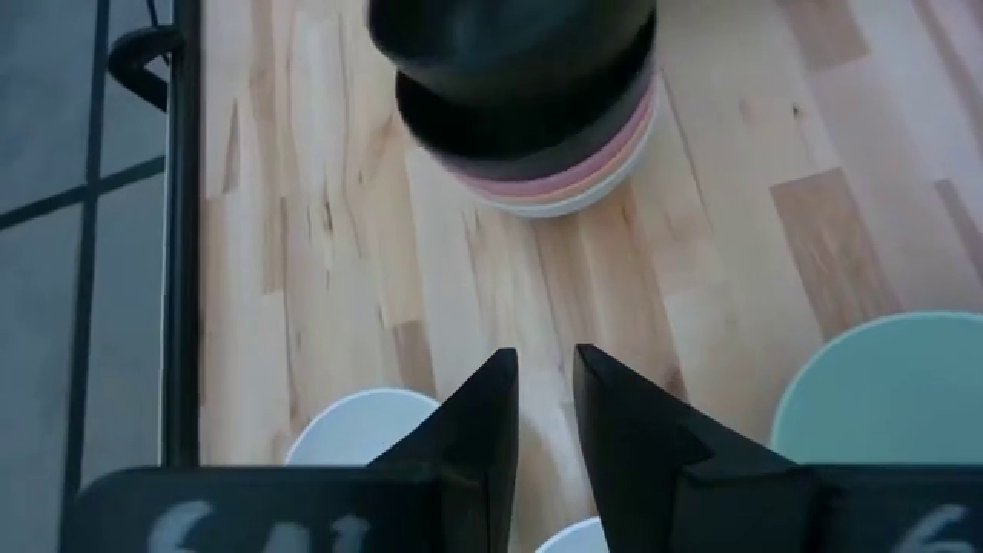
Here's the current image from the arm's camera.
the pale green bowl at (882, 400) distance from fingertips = 244 millimetres.
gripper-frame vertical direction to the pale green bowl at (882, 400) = Down.
